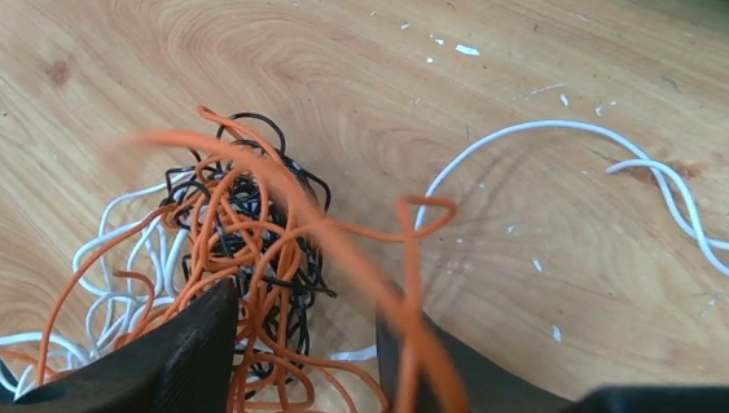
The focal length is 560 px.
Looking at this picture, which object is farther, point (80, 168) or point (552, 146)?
point (80, 168)

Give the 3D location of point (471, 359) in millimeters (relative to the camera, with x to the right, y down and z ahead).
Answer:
(18, 26, 94)

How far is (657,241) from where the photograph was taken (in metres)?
0.17

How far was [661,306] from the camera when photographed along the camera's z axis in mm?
160

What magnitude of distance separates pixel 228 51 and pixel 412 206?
108 millimetres

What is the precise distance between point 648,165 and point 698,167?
0.043 ft

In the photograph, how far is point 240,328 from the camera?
160 millimetres

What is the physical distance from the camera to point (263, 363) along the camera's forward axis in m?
0.18

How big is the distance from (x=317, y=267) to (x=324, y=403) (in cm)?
4.5

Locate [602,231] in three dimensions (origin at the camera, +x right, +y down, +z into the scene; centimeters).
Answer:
(7.1, 0.7, 17.0)

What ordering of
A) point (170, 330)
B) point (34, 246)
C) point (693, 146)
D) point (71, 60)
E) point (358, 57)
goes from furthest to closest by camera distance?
point (71, 60), point (34, 246), point (358, 57), point (693, 146), point (170, 330)

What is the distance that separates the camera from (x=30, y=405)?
6.2 centimetres

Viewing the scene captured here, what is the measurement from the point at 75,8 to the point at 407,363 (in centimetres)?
27.0

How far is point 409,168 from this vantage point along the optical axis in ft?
0.64

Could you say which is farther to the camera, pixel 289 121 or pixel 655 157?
pixel 289 121

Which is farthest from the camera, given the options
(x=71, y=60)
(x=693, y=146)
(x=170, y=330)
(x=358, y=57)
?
(x=71, y=60)

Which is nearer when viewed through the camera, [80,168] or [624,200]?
[624,200]

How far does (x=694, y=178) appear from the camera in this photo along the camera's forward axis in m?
0.17

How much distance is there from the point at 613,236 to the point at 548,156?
0.03m

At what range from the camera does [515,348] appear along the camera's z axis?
168 millimetres

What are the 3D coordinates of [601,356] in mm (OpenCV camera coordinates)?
(67, 43, 161)

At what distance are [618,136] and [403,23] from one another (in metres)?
0.09

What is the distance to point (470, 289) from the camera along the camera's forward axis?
0.581 feet
